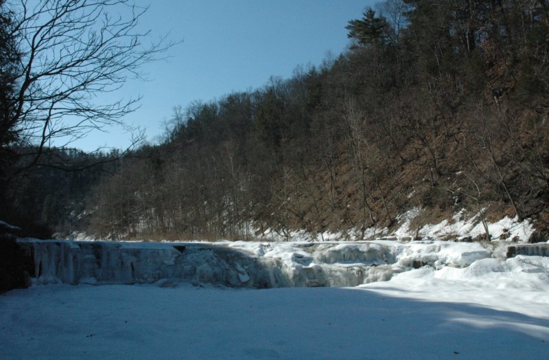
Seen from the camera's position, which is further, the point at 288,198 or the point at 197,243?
the point at 288,198

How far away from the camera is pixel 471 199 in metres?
20.8

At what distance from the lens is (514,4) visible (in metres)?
27.8

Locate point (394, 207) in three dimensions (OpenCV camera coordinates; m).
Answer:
(7.70, 1.79, 26.19)

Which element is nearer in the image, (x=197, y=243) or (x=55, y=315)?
(x=55, y=315)

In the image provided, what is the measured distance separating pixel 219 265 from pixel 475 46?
28715 millimetres

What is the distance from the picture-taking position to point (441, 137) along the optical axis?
27969 mm

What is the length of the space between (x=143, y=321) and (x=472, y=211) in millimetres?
18236

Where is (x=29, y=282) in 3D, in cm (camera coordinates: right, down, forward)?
(-690, 288, 1148)

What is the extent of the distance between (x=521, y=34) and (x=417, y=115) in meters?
8.09

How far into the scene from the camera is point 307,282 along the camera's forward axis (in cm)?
1388

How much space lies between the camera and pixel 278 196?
36.9 metres

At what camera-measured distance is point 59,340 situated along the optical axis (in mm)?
6148

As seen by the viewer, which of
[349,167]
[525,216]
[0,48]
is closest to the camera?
[0,48]

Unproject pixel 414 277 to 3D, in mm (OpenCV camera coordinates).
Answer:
(4216, 2931, 12289)

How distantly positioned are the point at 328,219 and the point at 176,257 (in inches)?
667

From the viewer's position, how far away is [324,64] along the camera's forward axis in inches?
2218

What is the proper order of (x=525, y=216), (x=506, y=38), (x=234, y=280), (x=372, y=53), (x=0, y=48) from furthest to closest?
(x=372, y=53)
(x=506, y=38)
(x=525, y=216)
(x=234, y=280)
(x=0, y=48)

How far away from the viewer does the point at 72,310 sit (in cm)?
838

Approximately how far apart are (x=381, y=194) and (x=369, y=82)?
15565 millimetres

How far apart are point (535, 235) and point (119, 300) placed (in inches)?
615

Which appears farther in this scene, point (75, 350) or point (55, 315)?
point (55, 315)

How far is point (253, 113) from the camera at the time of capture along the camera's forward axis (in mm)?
66688
